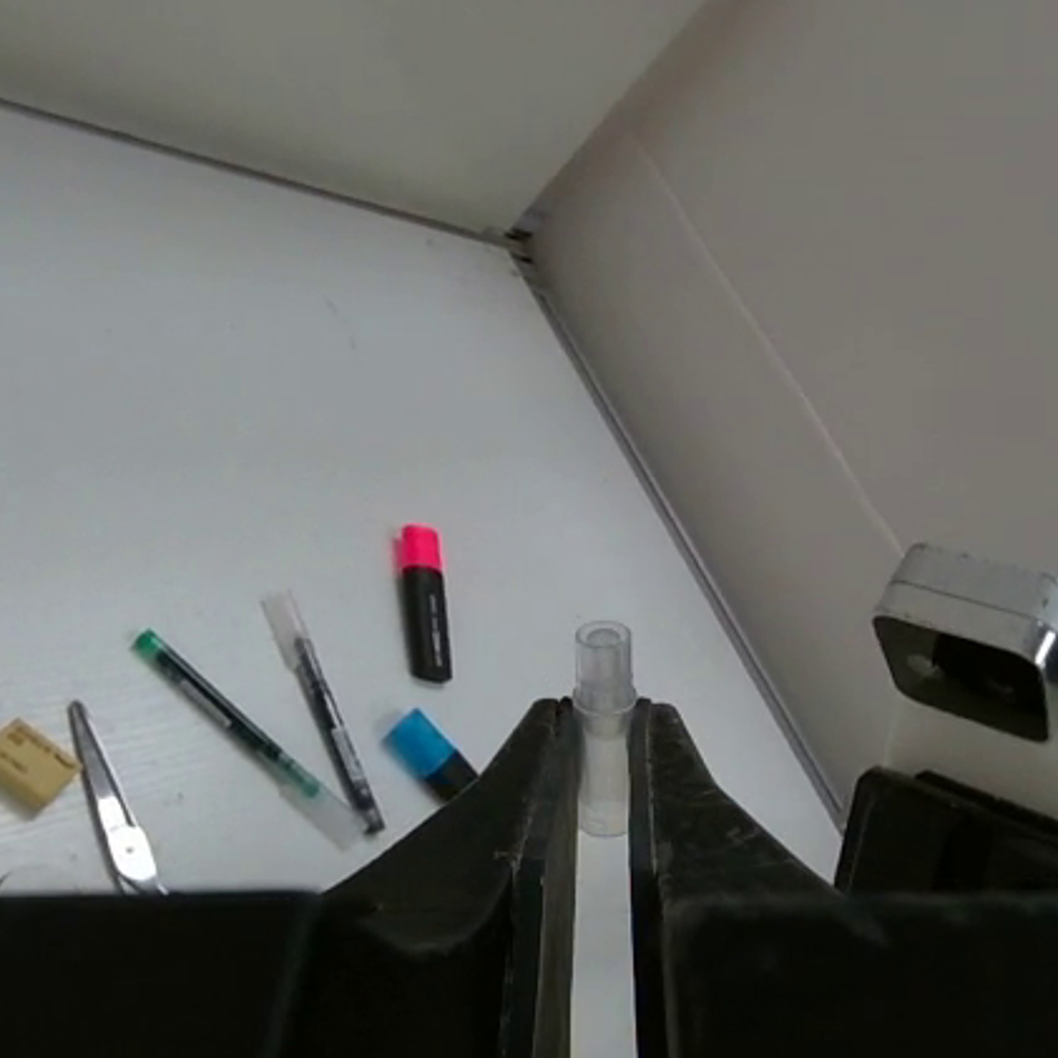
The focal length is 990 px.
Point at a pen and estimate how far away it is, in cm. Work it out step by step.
Location: (282, 611)
Edge pixels: (274, 594), (373, 833)
Span in the image = √((373 − 274)² + (833 − 594)²) = 259 px
Physical span ≈ 14.2 cm
Depth = focal length × physical span ÷ span in the image = 990 × 14.2 ÷ 259 = 54.3 cm
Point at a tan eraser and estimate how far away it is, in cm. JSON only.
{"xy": [16, 760], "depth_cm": 38.7}
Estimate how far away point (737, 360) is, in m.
0.90
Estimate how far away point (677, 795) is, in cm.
10.2
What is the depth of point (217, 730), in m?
0.47
